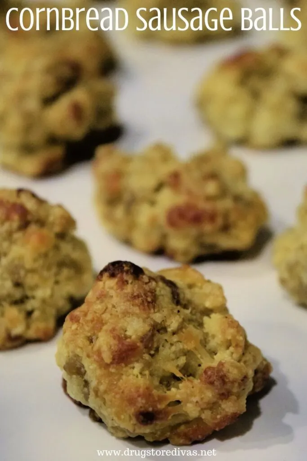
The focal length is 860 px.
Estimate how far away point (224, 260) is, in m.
0.224
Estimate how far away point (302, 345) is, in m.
0.193
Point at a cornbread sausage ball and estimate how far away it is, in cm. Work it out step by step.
Position in the image: (159, 354)
Edge pixels: (65, 320), (258, 390)
Apparent size = √((258 - 65)² + (390 - 320)²) = 205 px
Physical size ≈ 4.0 cm
Distance = focal length · physical size / apparent size = 860 · 4.0 / 205 = 16.8 cm
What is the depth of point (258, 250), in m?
0.227
